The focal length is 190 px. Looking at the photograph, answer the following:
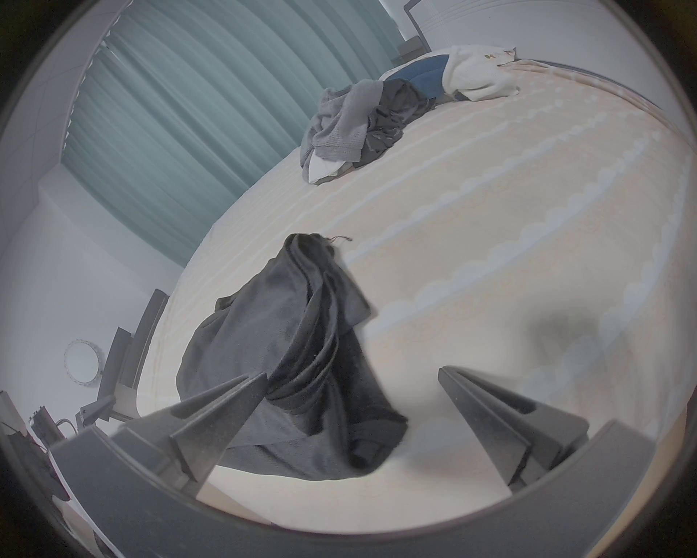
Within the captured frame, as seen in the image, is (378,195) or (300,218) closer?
(378,195)

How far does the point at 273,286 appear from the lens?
183mm

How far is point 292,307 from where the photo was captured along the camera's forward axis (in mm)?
148

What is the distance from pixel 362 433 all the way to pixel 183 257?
9.395ft

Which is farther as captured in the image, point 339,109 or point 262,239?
point 262,239

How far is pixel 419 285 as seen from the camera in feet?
0.414

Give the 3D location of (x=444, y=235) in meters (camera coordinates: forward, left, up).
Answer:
(0.135, -0.075, 0.034)

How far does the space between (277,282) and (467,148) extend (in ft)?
0.872

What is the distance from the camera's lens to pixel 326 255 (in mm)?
169

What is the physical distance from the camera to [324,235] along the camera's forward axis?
0.228m

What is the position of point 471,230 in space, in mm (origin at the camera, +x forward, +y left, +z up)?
(123, -93, 37)

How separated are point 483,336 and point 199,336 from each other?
28.4 cm

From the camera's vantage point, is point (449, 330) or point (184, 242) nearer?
point (449, 330)

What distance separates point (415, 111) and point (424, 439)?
0.492 m

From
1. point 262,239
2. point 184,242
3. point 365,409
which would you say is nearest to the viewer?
point 365,409

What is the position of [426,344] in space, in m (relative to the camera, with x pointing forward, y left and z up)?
(0.103, -0.047, -0.038)

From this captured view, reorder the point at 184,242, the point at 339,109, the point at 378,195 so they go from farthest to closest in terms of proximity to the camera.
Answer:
the point at 184,242 > the point at 339,109 > the point at 378,195

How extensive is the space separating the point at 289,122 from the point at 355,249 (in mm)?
1531

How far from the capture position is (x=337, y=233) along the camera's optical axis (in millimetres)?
214

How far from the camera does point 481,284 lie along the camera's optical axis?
102 millimetres

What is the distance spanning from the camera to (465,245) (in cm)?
12.1

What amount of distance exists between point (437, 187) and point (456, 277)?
10.6 centimetres

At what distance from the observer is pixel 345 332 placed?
12.7cm
